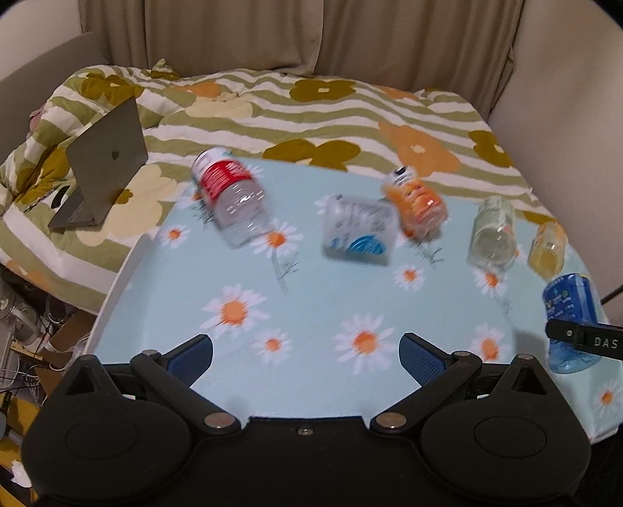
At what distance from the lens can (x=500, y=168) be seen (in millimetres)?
797

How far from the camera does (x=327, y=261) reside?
12.72 inches

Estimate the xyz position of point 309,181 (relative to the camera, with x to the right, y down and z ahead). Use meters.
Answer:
(0.006, -0.127, 0.401)

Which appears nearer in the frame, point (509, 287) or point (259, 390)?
point (259, 390)

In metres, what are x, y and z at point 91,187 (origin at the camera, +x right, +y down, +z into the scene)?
(-0.465, -0.180, 0.486)

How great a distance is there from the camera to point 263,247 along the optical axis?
326 millimetres

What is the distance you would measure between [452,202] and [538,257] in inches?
6.56

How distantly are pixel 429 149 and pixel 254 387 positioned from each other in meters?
0.889

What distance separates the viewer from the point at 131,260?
26.2cm

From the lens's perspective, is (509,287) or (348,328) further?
(509,287)

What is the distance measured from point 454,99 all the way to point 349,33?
1.906 feet

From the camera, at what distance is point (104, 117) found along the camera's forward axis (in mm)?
469

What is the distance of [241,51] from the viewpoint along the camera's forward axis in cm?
106.7

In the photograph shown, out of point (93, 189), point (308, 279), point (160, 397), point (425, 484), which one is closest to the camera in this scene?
point (425, 484)

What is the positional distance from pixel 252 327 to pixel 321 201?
0.194 meters

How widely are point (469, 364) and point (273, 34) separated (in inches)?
56.26

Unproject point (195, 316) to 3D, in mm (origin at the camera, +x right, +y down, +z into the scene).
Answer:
(-109, 45, 271)

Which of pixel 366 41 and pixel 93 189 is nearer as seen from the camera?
pixel 93 189

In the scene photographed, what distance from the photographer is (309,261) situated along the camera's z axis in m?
0.321

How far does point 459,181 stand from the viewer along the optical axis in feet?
2.436

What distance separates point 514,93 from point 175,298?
5.019 ft

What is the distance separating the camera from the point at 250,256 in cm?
31.8

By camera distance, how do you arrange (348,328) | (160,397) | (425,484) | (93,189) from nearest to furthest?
(425,484) → (160,397) → (348,328) → (93,189)
